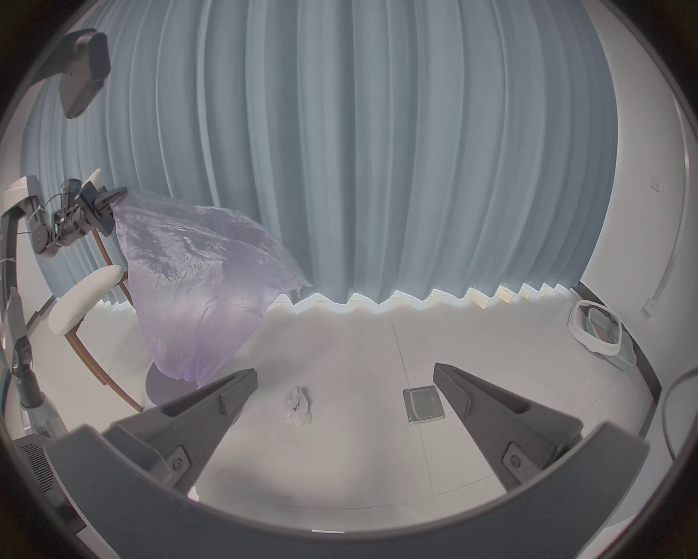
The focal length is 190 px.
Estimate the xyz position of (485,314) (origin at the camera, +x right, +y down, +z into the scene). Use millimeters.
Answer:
(649, 161, 749)

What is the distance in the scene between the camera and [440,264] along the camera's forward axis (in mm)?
730

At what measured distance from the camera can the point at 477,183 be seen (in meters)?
0.525

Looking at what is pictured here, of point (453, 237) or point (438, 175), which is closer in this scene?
point (438, 175)

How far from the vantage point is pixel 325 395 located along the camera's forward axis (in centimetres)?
51.8

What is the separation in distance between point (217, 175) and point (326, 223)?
1.347 feet

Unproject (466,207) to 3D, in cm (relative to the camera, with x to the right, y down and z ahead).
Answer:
(43.2, -26.4, 58.2)

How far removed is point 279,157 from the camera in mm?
500

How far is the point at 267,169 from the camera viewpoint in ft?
1.698

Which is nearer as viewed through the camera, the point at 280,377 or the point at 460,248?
the point at 280,377

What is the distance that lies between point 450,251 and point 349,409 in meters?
0.674

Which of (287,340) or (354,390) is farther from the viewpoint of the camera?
(287,340)

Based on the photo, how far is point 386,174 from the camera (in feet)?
1.733

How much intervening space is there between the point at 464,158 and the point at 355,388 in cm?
81.9

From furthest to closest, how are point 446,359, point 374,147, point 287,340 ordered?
1. point 287,340
2. point 446,359
3. point 374,147

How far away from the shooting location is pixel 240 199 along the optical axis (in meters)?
0.585

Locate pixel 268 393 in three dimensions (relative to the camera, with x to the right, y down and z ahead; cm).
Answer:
(-25.0, 35.9, 51.4)

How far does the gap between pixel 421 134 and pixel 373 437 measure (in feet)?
2.950

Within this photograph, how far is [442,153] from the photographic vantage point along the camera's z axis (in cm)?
48.9

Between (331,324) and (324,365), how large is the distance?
0.610ft

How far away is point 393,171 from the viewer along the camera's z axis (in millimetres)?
508

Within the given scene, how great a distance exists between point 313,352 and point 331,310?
22.2cm

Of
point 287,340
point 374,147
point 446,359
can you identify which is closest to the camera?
point 374,147
